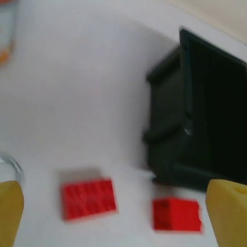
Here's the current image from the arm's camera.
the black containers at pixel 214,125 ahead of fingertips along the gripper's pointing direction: 21 centimeters
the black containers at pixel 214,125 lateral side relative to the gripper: right
